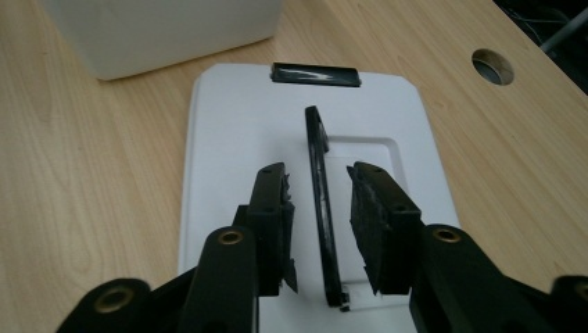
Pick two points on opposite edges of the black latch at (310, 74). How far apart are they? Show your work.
Real size ≈ 6.7 cm
Edges: (272, 72), (358, 78)
Size in pixels = √((358 - 272)² + (78 - 72)²) = 86 px
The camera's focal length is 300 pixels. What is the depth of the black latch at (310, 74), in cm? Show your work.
Depth = focal length · real size / size in pixels = 300 · 6.7 / 86 = 23.4 cm
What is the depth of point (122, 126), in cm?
21.3
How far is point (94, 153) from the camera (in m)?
0.201
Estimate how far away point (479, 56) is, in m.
0.330
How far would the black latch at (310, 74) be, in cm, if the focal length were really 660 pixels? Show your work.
Depth = focal length · real size / size in pixels = 660 · 6.7 / 86 = 51.4 cm
